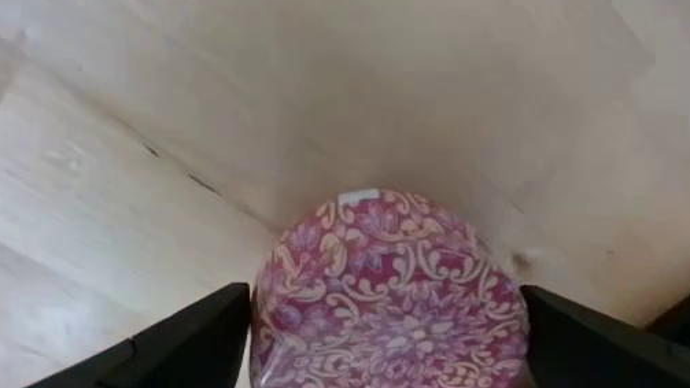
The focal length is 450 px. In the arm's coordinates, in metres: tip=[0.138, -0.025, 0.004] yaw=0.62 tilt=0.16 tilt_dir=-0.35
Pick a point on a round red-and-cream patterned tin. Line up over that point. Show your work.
Round red-and-cream patterned tin: at (383, 320)
Spot straight below the gripper: (391, 304)
Gap right in the picture ≈ -0.005 m
Gap up in the picture ≈ 0.011 m (as if seen from straight overhead; perspective puts the point's pixel below the landing spot)
Picture right, in the arm's axes = (cos(yaw), sin(yaw)) = (cos(0.62), sin(0.62)) = (0.814, 0.581)
Picture up, in the arm's axes = (-sin(yaw), cos(yaw)) = (-0.581, 0.814)
Move = gap right × picture right + gap up × picture up = -0.005 × (0.814, 0.581) + 0.011 × (-0.581, 0.814) = (-0.010, 0.006) m
Goal = tip + move = (0.138, -0.025) + (-0.010, 0.006) = (0.128, -0.019) m
Distance to move = √((-0.010)² + 0.006²) = 0.012 m
Lined up before moving (within 0.02 m)? 0.012 < 0.02, so yes
